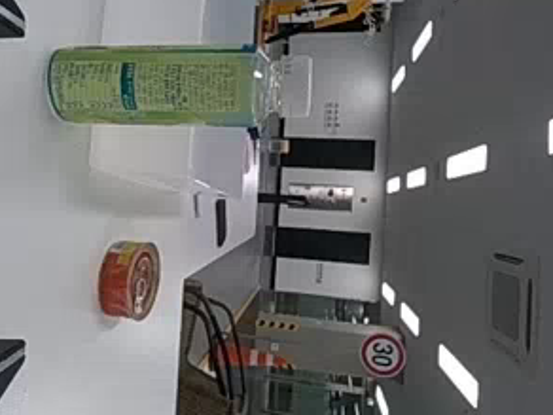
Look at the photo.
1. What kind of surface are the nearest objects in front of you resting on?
A white tabletop
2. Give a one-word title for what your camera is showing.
Workspace
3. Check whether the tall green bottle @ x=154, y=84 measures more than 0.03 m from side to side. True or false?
True
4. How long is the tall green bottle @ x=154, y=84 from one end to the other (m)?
0.143 m
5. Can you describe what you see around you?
I see a white table with a tall green container that has a clear cap, and a short round red tin near it. Behind the table is a large indoor space with ceiling lights, dark wall panels and a round 30 sign, and the whole view is turned on its side.
